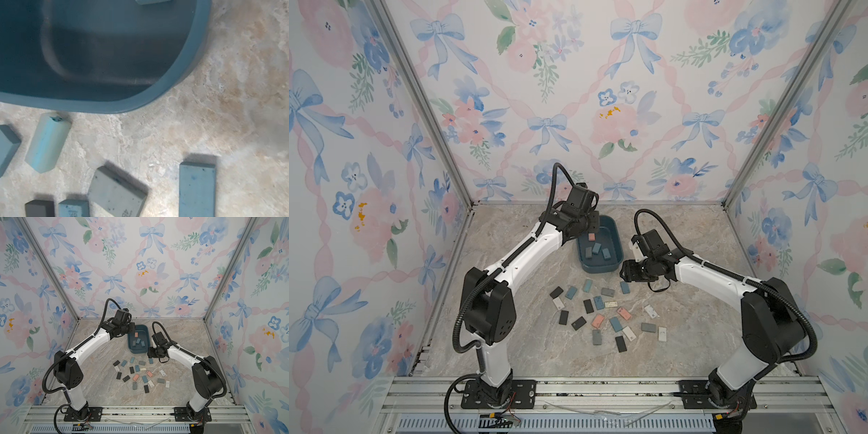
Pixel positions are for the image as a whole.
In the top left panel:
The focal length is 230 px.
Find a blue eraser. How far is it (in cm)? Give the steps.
Position in the image: (198, 198)
Endpoints: (178, 194), (215, 195)
Size in pixels = √((215 - 178)² + (195 - 194)²) = 37 px
True size ≈ 2.6 cm
Depth = focal length × true size / size in pixels = 230 × 2.6 / 37 = 16.2 cm
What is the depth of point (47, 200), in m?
0.210
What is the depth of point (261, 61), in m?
0.152
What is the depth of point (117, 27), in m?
0.177
